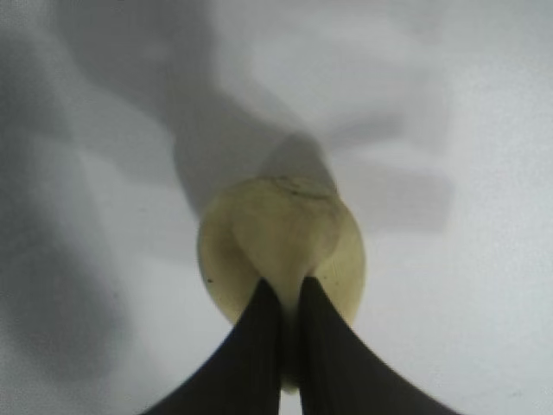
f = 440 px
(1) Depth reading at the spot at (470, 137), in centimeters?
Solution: 15.8 cm
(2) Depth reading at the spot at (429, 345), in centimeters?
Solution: 18.7 cm
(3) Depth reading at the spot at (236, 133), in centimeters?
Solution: 16.9 cm
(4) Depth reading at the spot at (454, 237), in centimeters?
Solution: 17.1 cm
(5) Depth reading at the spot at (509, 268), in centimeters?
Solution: 17.2 cm
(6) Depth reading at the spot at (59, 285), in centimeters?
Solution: 20.7 cm
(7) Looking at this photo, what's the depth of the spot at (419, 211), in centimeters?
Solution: 16.9 cm
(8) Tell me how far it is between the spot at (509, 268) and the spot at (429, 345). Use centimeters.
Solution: 4.6 cm
